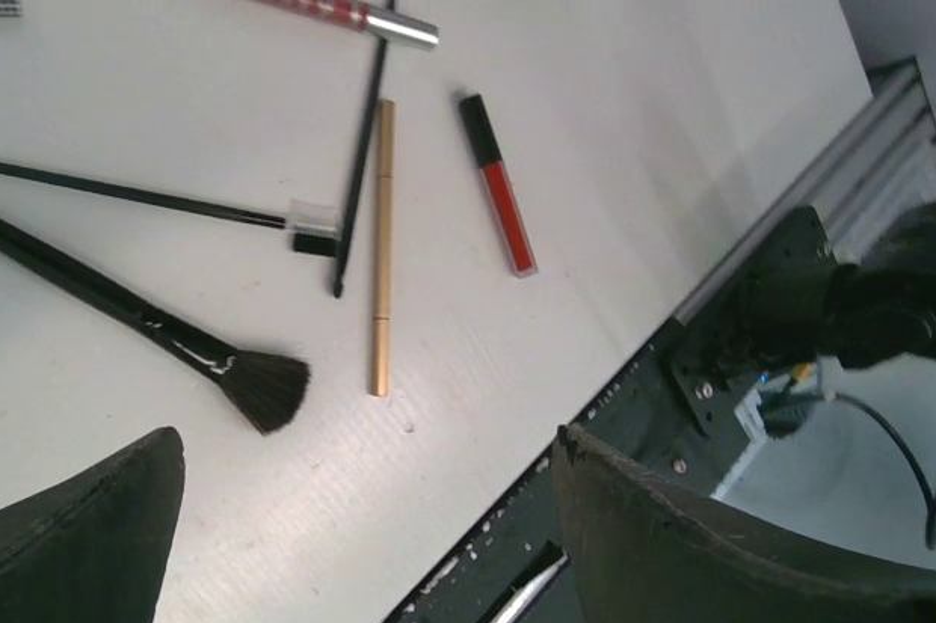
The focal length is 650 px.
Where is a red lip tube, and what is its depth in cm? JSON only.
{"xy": [479, 127], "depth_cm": 35.6}
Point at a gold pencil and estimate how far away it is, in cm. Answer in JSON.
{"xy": [385, 104], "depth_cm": 33.5}
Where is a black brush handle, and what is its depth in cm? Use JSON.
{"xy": [193, 346], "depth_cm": 29.0}
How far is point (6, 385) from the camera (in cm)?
26.5
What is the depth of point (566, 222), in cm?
39.6
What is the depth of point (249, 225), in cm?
30.9
